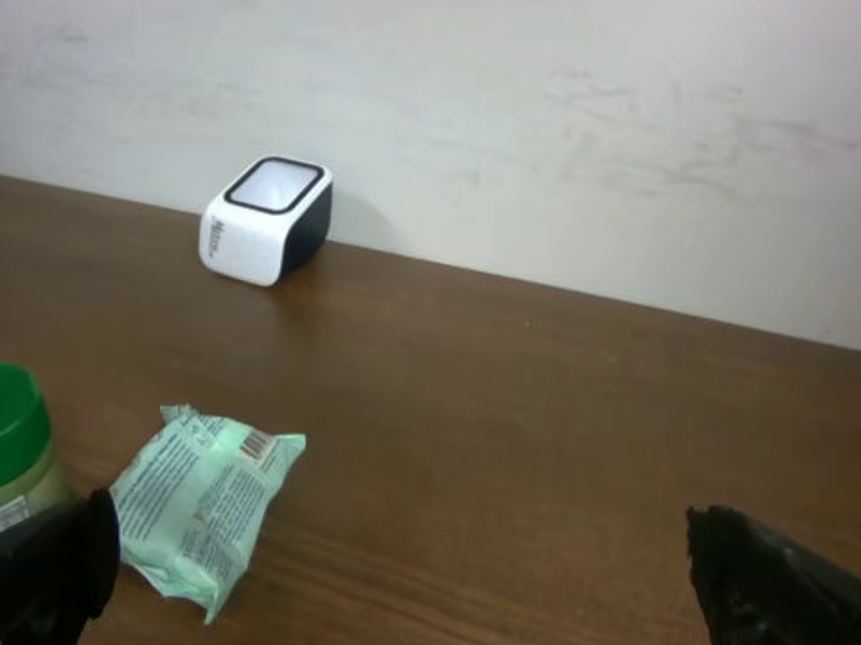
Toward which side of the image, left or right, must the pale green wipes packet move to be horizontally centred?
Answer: right
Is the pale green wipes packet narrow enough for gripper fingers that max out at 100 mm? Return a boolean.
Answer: true
